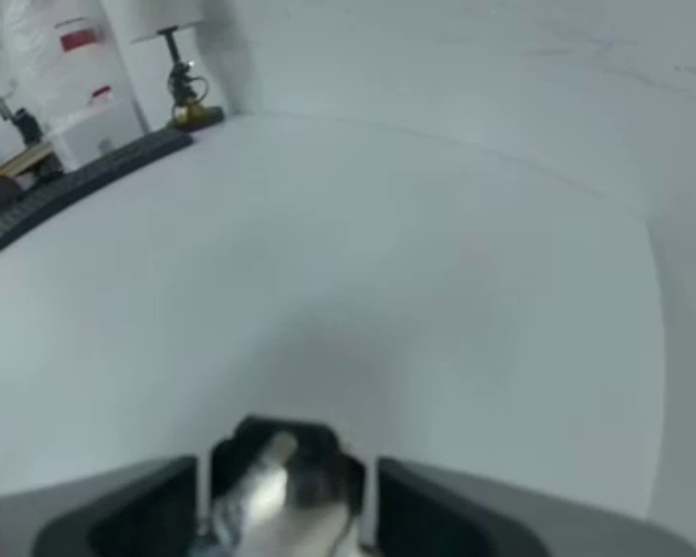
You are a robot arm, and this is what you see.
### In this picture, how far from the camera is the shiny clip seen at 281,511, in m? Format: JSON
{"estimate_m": 0.07}

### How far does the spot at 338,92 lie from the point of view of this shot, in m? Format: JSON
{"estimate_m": 0.47}

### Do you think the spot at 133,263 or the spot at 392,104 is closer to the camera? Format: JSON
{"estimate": "spot at 133,263"}

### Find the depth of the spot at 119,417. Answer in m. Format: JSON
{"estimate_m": 0.12}

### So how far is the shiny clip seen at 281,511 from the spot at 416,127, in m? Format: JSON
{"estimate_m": 0.48}

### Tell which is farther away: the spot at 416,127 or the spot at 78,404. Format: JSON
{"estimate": "spot at 416,127"}

